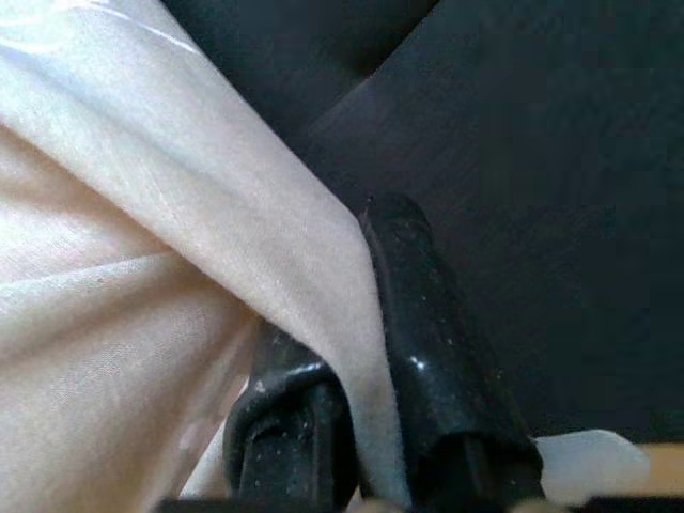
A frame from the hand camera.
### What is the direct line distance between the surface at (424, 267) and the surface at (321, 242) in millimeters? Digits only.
16

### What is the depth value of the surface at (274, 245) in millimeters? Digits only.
61

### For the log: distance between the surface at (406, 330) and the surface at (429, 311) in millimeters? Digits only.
4

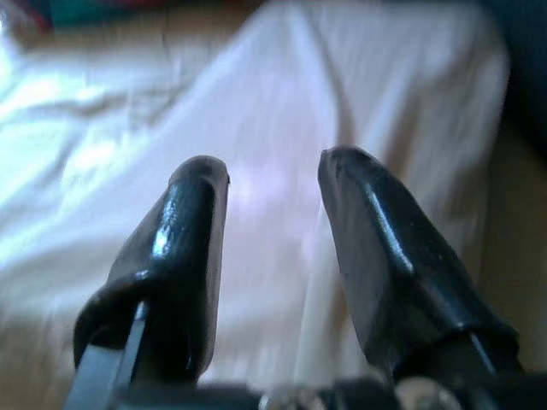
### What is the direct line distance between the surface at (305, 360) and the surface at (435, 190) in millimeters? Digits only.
147

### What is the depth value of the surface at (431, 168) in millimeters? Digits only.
248

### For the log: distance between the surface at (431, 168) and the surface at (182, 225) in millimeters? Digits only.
230

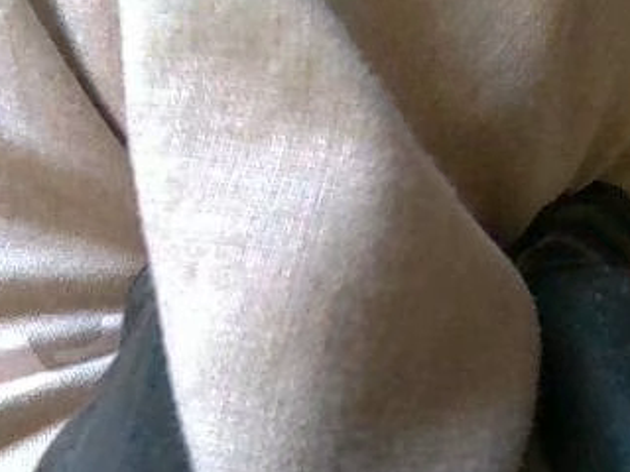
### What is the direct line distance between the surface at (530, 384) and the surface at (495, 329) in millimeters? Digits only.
7

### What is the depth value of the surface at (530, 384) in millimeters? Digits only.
63

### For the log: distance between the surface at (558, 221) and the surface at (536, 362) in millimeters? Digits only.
21

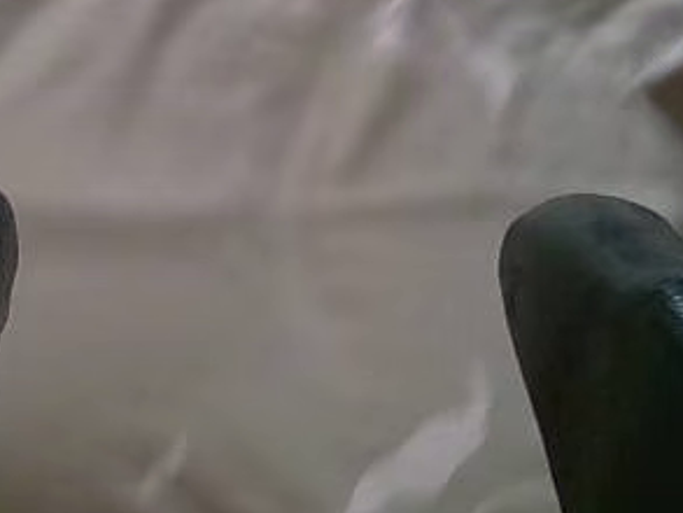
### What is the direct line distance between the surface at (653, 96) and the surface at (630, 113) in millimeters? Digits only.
49

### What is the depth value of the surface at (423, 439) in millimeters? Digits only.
323

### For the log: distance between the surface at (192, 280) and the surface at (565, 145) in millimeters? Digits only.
157

